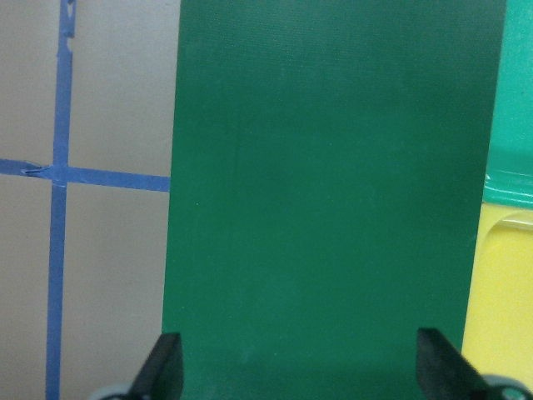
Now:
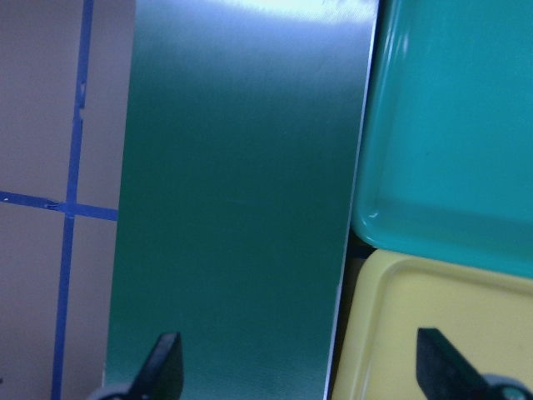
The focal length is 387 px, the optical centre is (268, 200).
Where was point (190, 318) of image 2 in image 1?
[274, 304]
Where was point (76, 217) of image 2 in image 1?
[68, 185]
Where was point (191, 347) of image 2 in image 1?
[277, 342]
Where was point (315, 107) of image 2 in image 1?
[444, 14]
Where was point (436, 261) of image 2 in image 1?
out of view
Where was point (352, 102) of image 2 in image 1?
[493, 9]
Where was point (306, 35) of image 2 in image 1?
out of view
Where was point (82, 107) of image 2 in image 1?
[71, 35]
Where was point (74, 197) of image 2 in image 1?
[65, 158]
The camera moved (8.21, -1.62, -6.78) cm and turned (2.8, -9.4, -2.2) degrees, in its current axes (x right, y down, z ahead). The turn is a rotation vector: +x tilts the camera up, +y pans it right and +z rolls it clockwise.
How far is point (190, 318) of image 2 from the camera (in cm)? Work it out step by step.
Same point in image 1: (274, 304)
Lens distortion: small
With the camera's turn undone = (274, 304) rotated by (-2.8, 9.4, 2.2) degrees = (334, 328)
Disparity in x = 334 − 190 = 144 px
Pixels from centre = 334 − 268 = 66 px
Depth = (focal length × move right − pixels from centre × move ahead) / disparity = (387 × 8.21 − 66 × (-6.78)) / 144 = (3177.27 − (-447.48)) / 144 = 3624.75 / 144 = 25.2 cm
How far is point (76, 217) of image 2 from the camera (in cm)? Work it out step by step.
Same point in image 1: (68, 185)
Lens distortion: small
With the camera's turn undone = (68, 185) rotated by (-2.8, 9.4, 2.2) degrees = (143, 198)
Disparity in x = 143 − 76 = 67 px
Pixels from centre = 143 − 268 = -125 px
Depth = (focal length × move right − pixels from centre × move ahead) / disparity = (387 × 8.21 − (-125) × (-6.78)) / 67 = (3177.27 − 847.5) / 67 = 2329.77 / 67 = 34.8 cm
